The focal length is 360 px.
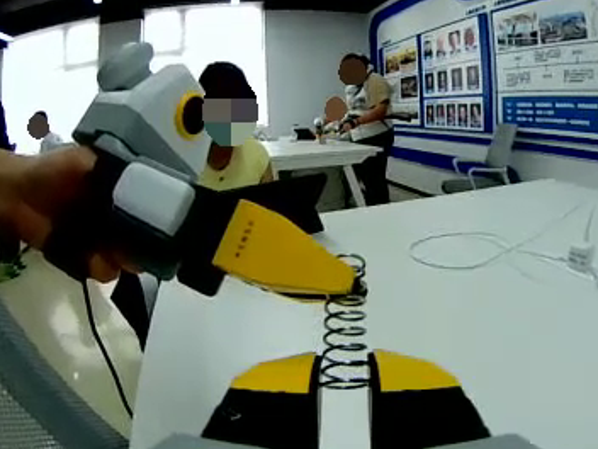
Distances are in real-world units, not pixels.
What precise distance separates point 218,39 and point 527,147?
12.998 ft

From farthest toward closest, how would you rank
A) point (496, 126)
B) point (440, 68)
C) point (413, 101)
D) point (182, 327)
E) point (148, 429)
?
point (413, 101)
point (440, 68)
point (496, 126)
point (182, 327)
point (148, 429)

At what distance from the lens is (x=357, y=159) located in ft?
7.416

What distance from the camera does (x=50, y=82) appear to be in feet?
12.607

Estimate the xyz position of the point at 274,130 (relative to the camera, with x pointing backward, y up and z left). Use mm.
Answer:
(-4759, 1277, 352)

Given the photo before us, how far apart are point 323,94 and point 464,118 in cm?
231.0

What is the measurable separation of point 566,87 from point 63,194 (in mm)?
2675

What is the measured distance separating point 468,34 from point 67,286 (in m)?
4.100

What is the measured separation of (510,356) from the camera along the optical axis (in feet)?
0.950

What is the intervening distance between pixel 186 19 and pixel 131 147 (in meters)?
4.965

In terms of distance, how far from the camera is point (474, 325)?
0.353 metres

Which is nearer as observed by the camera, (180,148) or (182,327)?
(180,148)

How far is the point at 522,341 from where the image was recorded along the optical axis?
30.6 cm

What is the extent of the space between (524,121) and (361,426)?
2788 millimetres

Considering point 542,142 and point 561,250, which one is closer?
point 561,250

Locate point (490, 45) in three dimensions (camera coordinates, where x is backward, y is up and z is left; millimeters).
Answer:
(-2408, 1492, -1582)

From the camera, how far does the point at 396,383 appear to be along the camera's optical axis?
0.281ft

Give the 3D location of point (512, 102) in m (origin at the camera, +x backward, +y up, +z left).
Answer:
(-2.344, 0.942, -1.677)

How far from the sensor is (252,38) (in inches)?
171.33

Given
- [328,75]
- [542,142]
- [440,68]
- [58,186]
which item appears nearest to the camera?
[58,186]

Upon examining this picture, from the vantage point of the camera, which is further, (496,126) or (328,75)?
(328,75)

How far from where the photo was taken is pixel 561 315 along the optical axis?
1.071 feet

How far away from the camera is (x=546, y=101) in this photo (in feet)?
6.584
